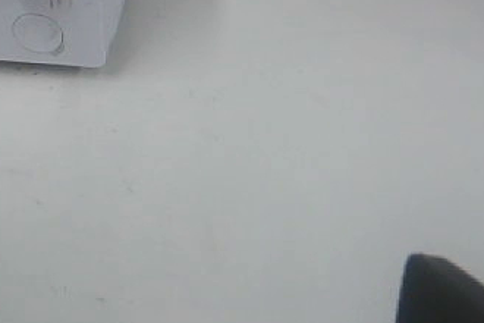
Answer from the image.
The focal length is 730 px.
the round button seen at (37,34) real width: 1.3 inches.
the round button seen at (37,34) camera range: 20.5 inches.
